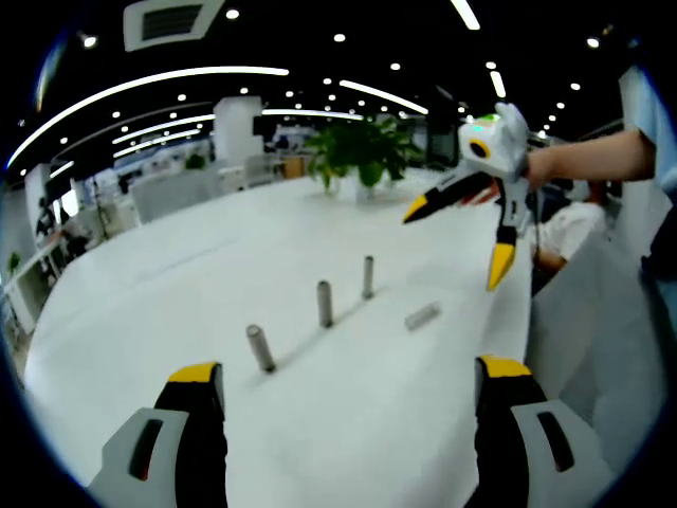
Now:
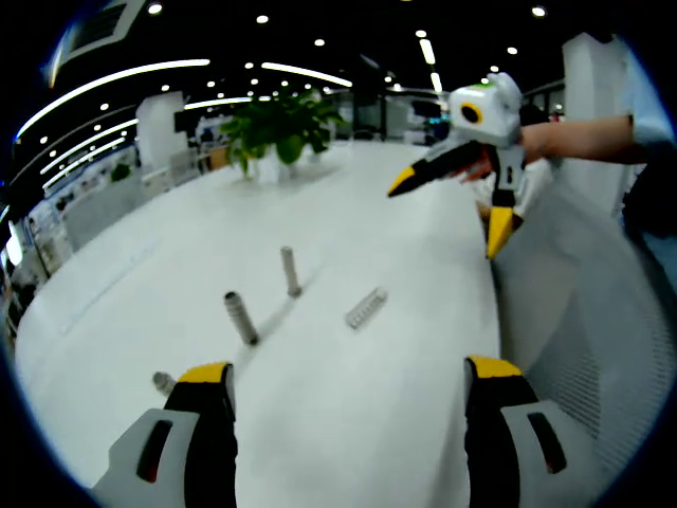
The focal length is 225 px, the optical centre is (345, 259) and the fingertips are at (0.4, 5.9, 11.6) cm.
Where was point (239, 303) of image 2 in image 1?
[328, 291]
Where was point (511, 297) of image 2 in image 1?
[544, 334]
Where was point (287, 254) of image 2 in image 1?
[369, 260]
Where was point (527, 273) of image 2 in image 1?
[560, 313]
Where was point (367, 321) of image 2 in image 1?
[422, 326]
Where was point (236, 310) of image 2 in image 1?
[324, 296]
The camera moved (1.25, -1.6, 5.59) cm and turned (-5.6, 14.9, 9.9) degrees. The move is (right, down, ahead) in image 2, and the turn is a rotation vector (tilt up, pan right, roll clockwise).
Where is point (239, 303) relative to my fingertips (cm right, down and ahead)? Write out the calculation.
Match in image 1: (328, 291)
Lens distortion: too large to triangulate
Depth ≈ 15.8 cm
Right of the camera ≈ -8.2 cm
Down from the camera ≈ 3.4 cm
Offset = (right, down, depth) - fingertips = (-8.2, 3.4, 15.8) - (0.4, 5.9, 11.6) = (-8.6, -2.5, 4.2) cm
Between the fingers? no
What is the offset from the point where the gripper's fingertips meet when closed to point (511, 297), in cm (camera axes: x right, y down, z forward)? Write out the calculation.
Match in image 1: (544, 334)
Lens distortion: too large to triangulate
Depth ≈ 20.8 cm
Right of the camera ≈ 19.4 cm
Down from the camera ≈ 4.5 cm
Offset = (right, down, depth) - fingertips = (19.4, 4.5, 20.8) - (0.4, 5.9, 11.6) = (19.0, -1.4, 9.2) cm
Between the fingers? no
